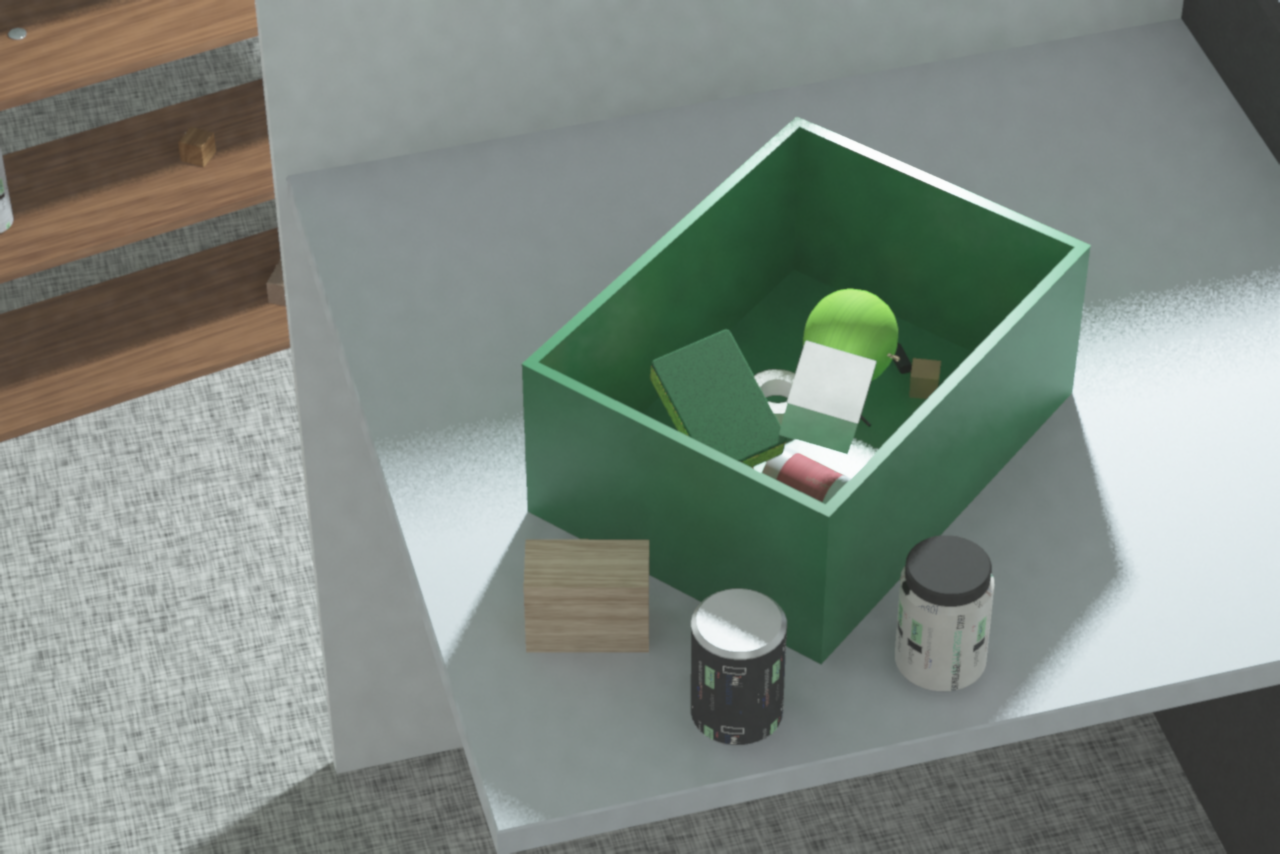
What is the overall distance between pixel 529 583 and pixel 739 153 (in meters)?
0.672

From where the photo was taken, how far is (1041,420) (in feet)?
9.343

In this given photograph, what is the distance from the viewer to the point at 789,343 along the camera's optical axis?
9.609ft

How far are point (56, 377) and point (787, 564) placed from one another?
1793mm

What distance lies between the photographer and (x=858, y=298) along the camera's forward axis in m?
2.694

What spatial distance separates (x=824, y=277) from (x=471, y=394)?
0.349 meters

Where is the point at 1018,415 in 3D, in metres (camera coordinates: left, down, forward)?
(-0.323, -0.010, 2.794)

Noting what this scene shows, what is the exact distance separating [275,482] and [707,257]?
52.09 inches

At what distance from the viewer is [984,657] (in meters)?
2.625

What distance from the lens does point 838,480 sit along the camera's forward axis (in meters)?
2.736

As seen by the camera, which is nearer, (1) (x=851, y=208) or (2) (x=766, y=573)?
(2) (x=766, y=573)

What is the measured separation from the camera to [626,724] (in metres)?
2.605

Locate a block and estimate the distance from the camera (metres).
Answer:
(827,397), 2.639 metres

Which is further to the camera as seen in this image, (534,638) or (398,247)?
(398,247)

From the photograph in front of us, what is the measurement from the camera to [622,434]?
2.635m

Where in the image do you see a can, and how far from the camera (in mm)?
(737,667), 2520 mm

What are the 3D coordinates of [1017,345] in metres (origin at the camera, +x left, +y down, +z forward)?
(-0.314, -0.068, 2.722)

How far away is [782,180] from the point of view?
2.904 metres

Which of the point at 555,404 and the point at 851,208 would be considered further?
the point at 851,208
